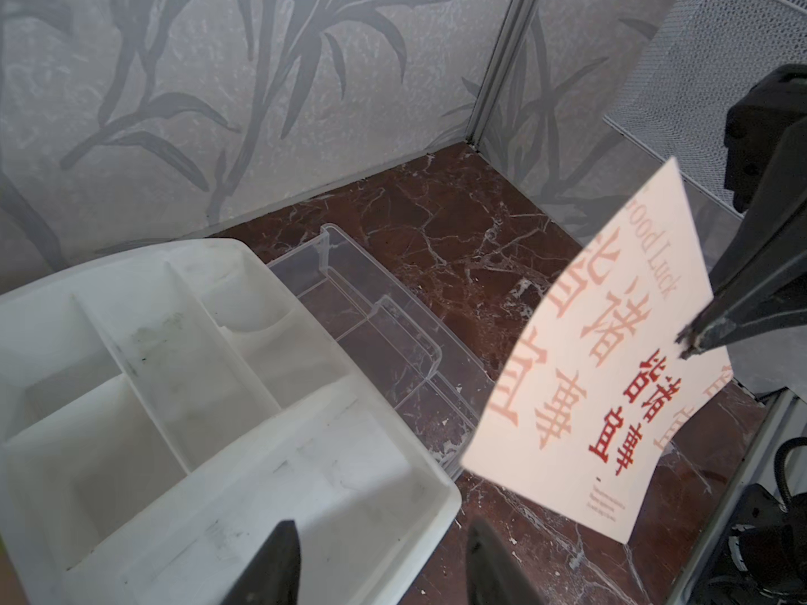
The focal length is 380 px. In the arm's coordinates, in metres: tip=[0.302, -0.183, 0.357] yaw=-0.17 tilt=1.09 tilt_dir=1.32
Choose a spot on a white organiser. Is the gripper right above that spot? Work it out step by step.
White organiser: pixel (172, 397)
Going straight down, the gripper lands at: (342, 577)
Gap right in the image ≈ -0.114 m
Gap up in the image ≈ 0.090 m
Image right, in the arm's axes = (cos(yaw), sin(yaw)) = (cos(-0.17), sin(-0.17)) = (0.986, -0.169)
Image up, in the arm's axes = (-sin(yaw), cos(yaw)) = (0.169, 0.986)
Move = gap right × image right + gap up × image up = -0.114 × (0.986, -0.169) + 0.090 × (0.169, 0.986) = (-0.097, 0.108) m
Target = tip + move = (0.302, -0.183) + (-0.097, 0.108) = (0.205, -0.075) m
Length of the move = √((-0.097)² + 0.108²) = 0.145 m
Lined up (within 0.02 m)? 0.145 ≥ 0.02, so no
